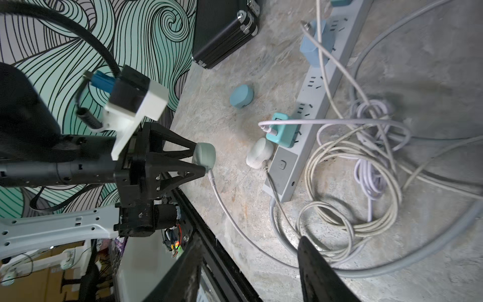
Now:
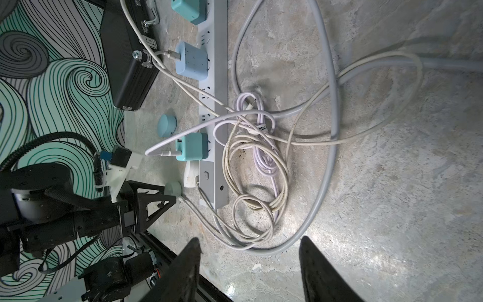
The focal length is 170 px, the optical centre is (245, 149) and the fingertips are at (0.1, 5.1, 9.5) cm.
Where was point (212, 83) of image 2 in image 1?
[329, 75]
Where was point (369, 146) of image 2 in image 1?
out of view
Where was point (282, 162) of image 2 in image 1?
[399, 192]
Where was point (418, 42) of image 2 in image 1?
out of view
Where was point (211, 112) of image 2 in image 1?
[316, 104]
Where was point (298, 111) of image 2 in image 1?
[439, 146]
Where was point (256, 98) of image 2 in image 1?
[386, 112]
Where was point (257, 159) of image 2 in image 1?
[365, 175]
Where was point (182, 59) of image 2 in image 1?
[315, 38]
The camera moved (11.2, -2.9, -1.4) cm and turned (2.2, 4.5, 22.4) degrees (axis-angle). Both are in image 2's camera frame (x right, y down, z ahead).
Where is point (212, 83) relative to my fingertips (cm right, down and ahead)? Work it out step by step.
Same point in image 1: (329, 75)
Lens distortion: small
Without the rotation = (329, 75) rotated by (-2.2, -4.5, -22.4) degrees = (281, 62)
Shift in x = 281 - 212 = 69 px
Pixels from centre = 281 - 245 = 36 px
Depth = (focal length * move right - pixels from centre * move ahead) / shift = (170 * 11.2 - 36 * (-1.4)) / 69 = (1904 - (-50.4)) / 69 = 1954.4 / 69 = 28.3 cm
Right of the camera ≈ -5.5 cm
Down from the camera ≈ -10.3 cm
Offset = (right, down, depth) - fingertips = (-5.5, -10.3, 28.3) - (0.1, 5.1, 9.5) = (-5.6, -15.4, 18.8) cm
Between the fingers? no
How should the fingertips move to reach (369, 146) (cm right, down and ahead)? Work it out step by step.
Same point in image 1: out of view, so can't triangulate
Depth ≈ 17.7 cm
Right of the camera = (x - centre x) * depth / focal length = (369 - 245) * 17.7 / 170 = 12.9 cm
Down from the camera = (y - centre y) * depth / focal length = (146 - 149) * 17.7 / 170 = -0.3 cm
Offset = (right, down, depth) - fingertips = (12.9, -0.3, 17.7) - (0.1, 5.1, 9.5) = (12.8, -5.4, 8.2) cm
Between the fingers? no
